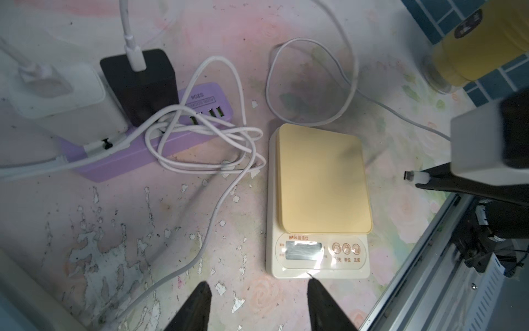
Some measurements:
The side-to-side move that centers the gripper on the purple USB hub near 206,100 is 5.8 cm left.
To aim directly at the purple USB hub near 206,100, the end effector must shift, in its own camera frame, up.
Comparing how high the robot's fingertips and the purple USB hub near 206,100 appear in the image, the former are lower.
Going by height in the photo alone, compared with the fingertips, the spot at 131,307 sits lower.
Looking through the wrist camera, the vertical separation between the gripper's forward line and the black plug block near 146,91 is 7.9 cm up.
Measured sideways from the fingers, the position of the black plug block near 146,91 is 8.8 cm left.
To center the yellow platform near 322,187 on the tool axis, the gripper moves 7.6 cm right and 2.3 cm down.
